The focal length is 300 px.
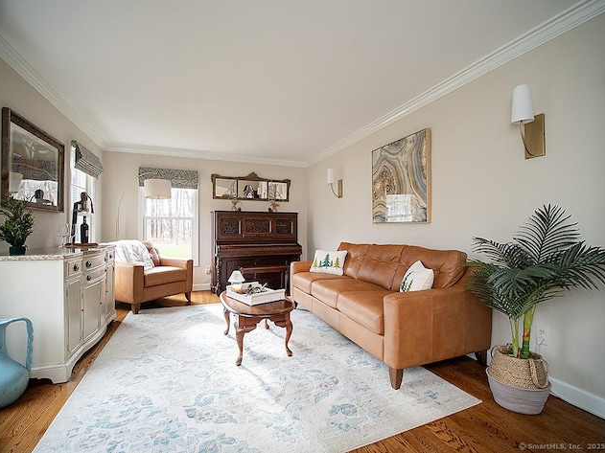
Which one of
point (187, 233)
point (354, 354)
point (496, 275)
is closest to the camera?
point (496, 275)

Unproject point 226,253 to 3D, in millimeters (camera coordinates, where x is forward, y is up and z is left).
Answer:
(4603, -416, 1179)

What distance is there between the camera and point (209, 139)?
4430 millimetres

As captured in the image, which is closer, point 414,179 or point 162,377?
point 162,377

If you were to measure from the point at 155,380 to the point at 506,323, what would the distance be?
269 cm

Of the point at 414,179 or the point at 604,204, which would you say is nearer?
the point at 604,204

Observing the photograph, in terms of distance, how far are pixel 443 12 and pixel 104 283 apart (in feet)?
12.2

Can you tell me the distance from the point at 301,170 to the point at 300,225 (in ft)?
3.57

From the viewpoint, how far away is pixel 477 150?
8.33 feet

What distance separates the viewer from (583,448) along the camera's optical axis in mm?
1505

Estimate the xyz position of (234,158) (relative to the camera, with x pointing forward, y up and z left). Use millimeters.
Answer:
(5360, 1232, 1234)

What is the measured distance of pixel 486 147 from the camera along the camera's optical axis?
2.46 m

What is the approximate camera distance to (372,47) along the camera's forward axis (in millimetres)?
2200

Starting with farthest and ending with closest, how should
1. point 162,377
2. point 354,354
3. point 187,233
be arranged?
point 187,233 → point 354,354 → point 162,377

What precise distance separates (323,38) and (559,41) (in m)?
1.57

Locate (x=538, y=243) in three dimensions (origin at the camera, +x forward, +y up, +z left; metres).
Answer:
(2.07, -0.12, -1.64)

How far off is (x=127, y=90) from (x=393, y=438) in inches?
139

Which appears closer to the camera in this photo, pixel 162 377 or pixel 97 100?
pixel 162 377

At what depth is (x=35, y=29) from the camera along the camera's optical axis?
6.55 feet

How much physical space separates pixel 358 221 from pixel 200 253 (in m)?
2.83

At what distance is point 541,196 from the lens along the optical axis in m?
2.07

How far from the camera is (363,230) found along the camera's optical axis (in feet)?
13.4

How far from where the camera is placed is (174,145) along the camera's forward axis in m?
4.75
